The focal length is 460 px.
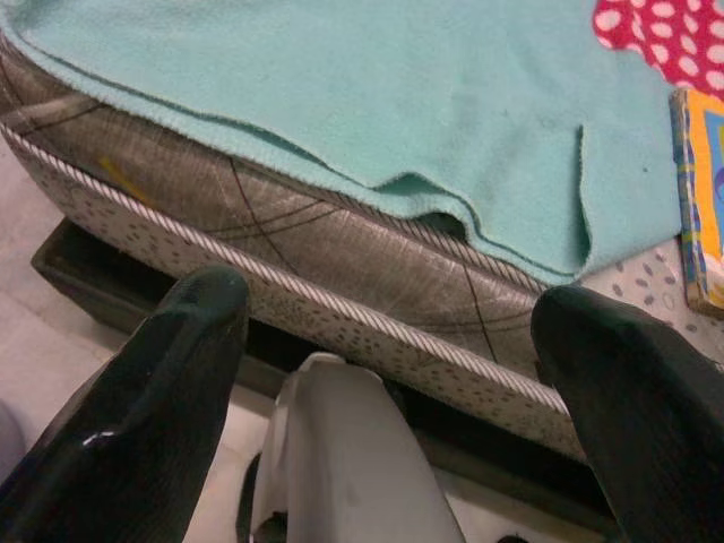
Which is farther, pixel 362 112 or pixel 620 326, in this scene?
pixel 362 112

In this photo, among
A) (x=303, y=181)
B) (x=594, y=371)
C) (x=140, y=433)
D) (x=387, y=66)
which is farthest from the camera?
(x=387, y=66)

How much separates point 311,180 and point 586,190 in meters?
0.17

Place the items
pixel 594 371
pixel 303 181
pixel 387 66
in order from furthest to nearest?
pixel 387 66
pixel 303 181
pixel 594 371

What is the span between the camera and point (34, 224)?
612 millimetres

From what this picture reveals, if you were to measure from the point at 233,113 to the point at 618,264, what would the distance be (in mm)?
239

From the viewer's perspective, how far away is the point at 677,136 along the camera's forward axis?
0.33 meters

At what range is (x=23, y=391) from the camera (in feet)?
1.79

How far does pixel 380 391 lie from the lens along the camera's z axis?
27.2 cm

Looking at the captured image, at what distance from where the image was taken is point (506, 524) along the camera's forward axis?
63.0 cm

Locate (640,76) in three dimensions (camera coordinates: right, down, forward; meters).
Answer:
(0.213, -0.152, 0.348)

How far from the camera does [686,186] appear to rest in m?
0.31

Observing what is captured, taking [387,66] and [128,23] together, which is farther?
[387,66]

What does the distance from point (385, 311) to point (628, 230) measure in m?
0.16

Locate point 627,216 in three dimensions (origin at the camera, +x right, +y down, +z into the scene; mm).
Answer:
(163, -35, 282)

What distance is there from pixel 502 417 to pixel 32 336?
0.58 m

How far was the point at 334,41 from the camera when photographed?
0.899 feet

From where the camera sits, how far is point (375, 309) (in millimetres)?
280

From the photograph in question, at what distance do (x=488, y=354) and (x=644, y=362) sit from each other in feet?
0.72

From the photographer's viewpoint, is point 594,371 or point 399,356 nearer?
point 594,371

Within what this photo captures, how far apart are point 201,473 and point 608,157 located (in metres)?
0.31

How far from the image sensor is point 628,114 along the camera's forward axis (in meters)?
0.33

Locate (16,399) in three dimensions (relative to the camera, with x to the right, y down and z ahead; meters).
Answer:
(-0.421, 0.153, 0.543)
